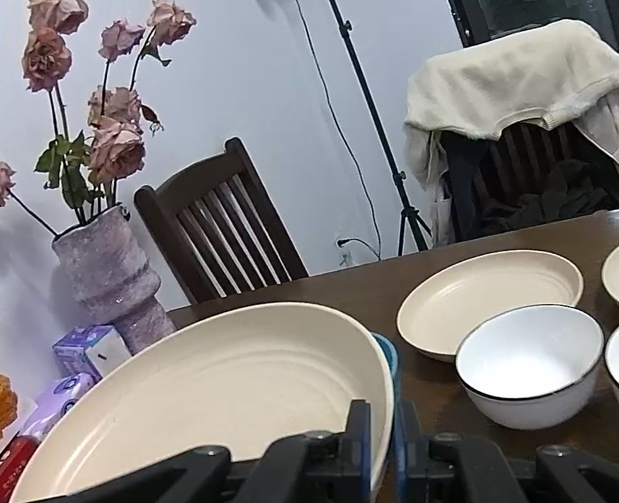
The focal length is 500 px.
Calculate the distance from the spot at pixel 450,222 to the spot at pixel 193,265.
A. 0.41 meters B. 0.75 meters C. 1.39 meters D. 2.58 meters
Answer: B
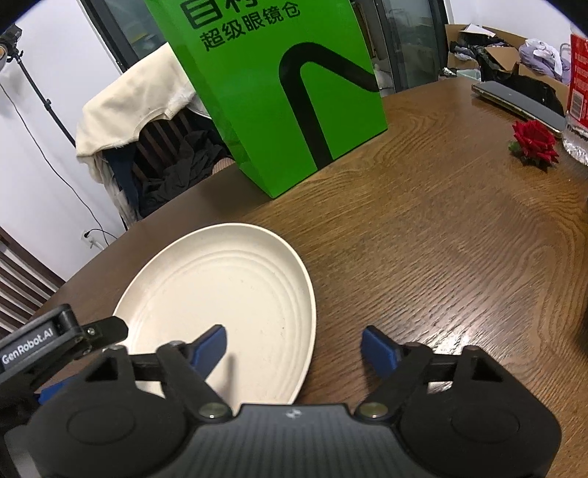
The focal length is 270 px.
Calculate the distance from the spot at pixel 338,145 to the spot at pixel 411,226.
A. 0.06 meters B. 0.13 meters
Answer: B
